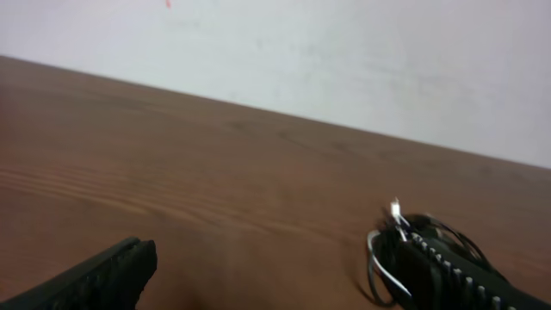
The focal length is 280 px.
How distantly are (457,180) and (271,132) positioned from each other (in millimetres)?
371

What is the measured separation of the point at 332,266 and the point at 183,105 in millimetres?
411

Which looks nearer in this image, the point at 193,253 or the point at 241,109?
the point at 193,253

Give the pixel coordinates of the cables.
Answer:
(392,251)

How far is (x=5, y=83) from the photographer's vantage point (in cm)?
47.3

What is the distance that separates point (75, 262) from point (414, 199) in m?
0.449

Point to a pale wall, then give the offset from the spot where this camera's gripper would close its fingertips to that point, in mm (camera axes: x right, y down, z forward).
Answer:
(344, 60), offset (136, -225, 468)

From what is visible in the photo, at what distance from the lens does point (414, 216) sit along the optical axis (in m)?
0.374

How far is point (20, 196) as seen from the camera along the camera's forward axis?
29.0 cm

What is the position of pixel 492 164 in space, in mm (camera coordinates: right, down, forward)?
(503, 20, 647)

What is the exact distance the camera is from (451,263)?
0.073m

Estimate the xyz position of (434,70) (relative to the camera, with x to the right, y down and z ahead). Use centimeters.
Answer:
(32.3, -17.6, 57.1)

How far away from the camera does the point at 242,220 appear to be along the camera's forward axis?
0.331 metres

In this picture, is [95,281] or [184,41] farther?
[184,41]

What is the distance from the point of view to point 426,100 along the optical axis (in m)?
0.606

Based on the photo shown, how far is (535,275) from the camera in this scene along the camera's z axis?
360 mm

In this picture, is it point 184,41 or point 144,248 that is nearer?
point 144,248

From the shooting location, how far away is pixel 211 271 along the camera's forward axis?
0.876ft

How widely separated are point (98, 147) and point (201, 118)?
184 mm
